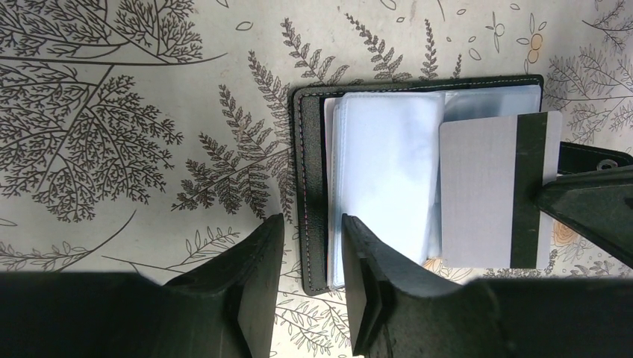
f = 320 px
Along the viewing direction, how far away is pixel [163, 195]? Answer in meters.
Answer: I'd say 0.13m.
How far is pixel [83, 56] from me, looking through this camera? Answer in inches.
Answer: 4in or so.
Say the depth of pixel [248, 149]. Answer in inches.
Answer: Its depth is about 5in.
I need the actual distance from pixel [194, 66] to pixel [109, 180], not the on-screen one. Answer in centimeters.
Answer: 5cm
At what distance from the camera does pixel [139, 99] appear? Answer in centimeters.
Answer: Estimated at 12cm.
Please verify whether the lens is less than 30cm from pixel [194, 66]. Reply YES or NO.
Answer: YES
